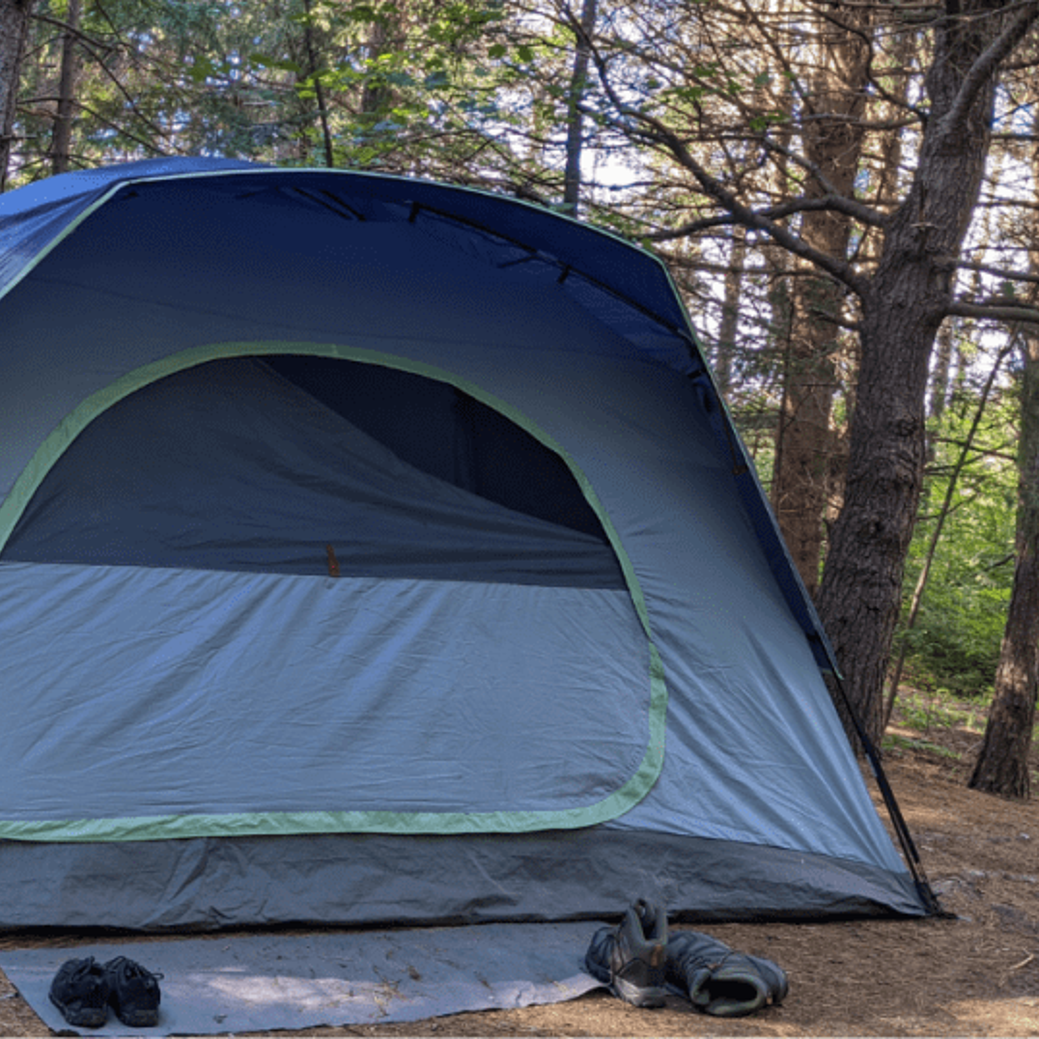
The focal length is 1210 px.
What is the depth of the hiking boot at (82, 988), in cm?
263.7
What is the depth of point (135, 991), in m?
2.65
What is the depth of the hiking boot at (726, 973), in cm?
294.7
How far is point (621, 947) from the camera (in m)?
3.00
